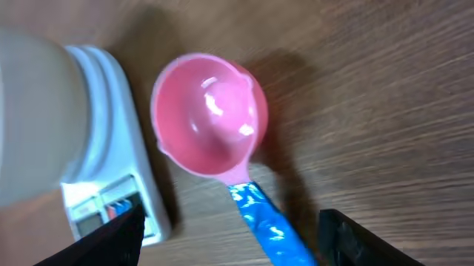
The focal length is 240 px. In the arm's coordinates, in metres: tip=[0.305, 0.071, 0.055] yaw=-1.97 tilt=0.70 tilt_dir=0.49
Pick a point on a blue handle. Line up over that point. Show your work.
Blue handle: pixel (266, 227)
Going straight down, the gripper lands at: (292, 188)
Gap right in the image ~ -0.007 m
Gap up in the image ~ -0.019 m
Image right, in the arm's axes = (cos(yaw), sin(yaw)) = (cos(-1.97), sin(-1.97)) = (-0.389, -0.921)
Image up, in the arm's axes = (-sin(yaw), cos(yaw)) = (0.921, -0.389)
Move = gap right * image right + gap up * image up = -0.007 * (-0.389, -0.921) + (-0.019) * (0.921, -0.389) = (-0.015, 0.014) m
Goal = tip + move = (0.305, 0.071) + (-0.015, 0.014) = (0.290, 0.085) m
Distance to move = sqrt((-0.015)**2 + 0.014**2) = 0.021 m
Lined up before moving (within 0.02 m)? 0.021 >= 0.02, so no
